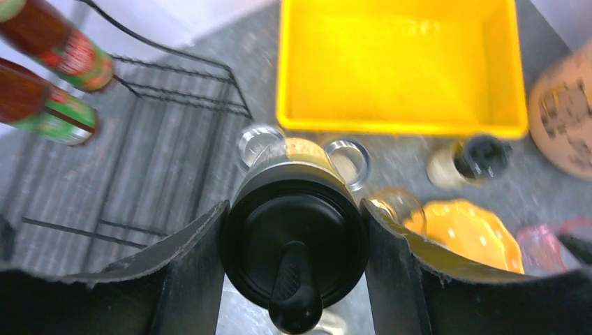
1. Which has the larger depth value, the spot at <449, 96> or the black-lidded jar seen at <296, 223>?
spot at <449, 96>
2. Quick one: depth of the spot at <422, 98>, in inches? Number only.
20.1
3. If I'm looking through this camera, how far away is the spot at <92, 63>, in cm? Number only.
31.6
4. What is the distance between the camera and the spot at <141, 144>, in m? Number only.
0.487
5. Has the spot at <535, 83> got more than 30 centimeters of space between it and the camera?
Yes
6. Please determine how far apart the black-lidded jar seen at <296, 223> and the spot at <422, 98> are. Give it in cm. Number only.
46.5
